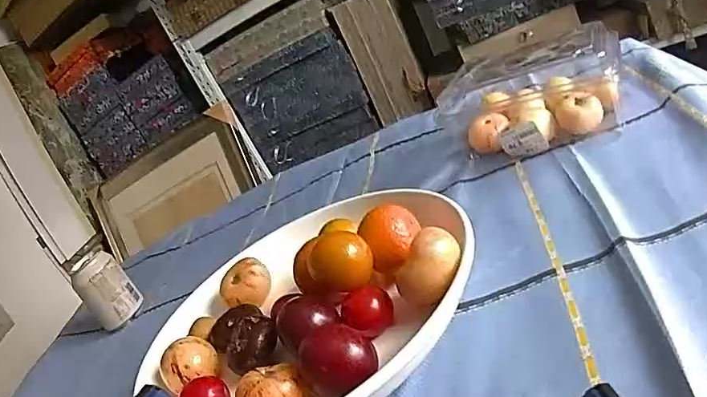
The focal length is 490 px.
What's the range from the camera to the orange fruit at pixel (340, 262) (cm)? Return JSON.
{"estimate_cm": 29.2}
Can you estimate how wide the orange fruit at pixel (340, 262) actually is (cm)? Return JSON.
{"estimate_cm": 4.0}
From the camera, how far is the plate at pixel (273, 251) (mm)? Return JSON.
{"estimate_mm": 430}
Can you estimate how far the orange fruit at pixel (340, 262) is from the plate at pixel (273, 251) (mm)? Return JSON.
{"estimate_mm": 154}
